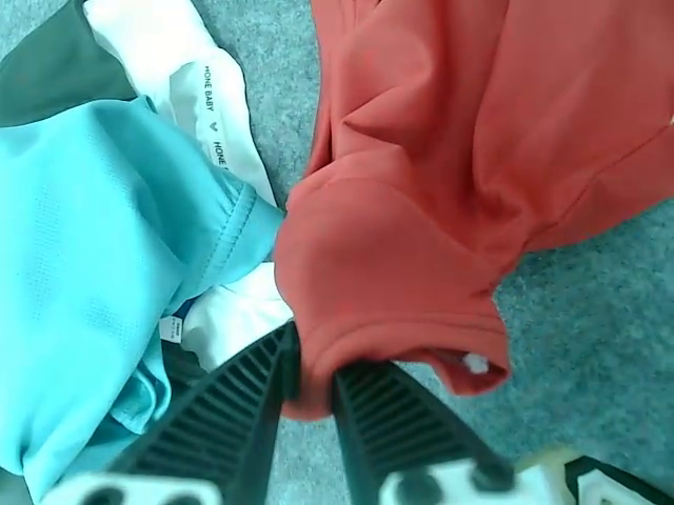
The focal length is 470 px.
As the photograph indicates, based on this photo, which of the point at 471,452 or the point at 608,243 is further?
the point at 608,243

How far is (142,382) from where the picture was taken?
0.210m

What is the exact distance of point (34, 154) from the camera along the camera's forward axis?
193mm

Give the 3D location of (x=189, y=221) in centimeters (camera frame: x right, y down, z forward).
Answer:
(-6.6, -1.5, 21.3)

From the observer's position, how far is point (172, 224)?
212mm

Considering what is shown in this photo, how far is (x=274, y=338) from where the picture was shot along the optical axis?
0.400 ft

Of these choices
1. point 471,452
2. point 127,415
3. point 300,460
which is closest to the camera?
point 471,452

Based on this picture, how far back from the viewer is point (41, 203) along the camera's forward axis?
0.186 metres

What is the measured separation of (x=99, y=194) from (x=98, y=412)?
0.275ft

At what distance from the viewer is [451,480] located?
7.4 centimetres

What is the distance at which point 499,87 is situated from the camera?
0.168 m

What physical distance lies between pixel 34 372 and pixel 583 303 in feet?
0.747

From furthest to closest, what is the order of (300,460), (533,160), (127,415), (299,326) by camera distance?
(300,460)
(127,415)
(533,160)
(299,326)

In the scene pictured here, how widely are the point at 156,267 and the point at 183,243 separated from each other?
3.2cm

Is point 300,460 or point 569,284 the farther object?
point 300,460

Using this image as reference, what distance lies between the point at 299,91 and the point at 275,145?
0.032 m

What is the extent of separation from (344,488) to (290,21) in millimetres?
249

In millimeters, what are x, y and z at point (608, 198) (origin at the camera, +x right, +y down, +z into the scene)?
(102, -21, 178)

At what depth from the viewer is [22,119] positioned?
10.97 inches

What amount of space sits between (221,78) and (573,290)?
212 mm

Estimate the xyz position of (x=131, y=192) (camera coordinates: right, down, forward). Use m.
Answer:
(-0.079, -0.024, 0.185)

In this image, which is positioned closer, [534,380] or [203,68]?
[534,380]

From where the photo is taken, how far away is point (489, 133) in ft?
0.557
